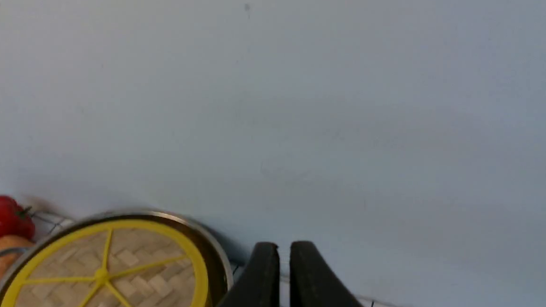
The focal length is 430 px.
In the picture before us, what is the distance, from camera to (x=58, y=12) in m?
0.421

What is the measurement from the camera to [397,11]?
0.314 m

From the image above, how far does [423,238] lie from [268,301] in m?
0.388

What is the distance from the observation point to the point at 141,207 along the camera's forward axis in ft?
1.922

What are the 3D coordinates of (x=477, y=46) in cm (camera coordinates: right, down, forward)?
(14.4, -7.6, 30.6)

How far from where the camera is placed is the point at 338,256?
51.6cm

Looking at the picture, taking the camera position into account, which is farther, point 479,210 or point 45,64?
point 45,64

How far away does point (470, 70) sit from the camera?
1.043 feet

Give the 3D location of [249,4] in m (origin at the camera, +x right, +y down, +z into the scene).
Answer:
(-0.019, -0.121, 0.352)

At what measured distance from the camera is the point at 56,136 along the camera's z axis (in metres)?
0.540

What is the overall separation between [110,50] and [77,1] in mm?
51

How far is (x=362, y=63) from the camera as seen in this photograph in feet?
1.136

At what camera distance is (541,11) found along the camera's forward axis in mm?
281

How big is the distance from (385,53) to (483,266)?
0.253 meters

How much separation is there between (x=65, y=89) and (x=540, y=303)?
0.563 metres

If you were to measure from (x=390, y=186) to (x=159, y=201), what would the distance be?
309 mm

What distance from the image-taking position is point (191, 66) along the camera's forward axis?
40.2cm

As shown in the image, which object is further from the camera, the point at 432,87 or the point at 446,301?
the point at 446,301

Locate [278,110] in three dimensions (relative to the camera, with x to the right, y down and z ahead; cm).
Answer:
(0.5, -4.0, 39.4)

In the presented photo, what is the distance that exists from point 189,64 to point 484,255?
34.2 cm
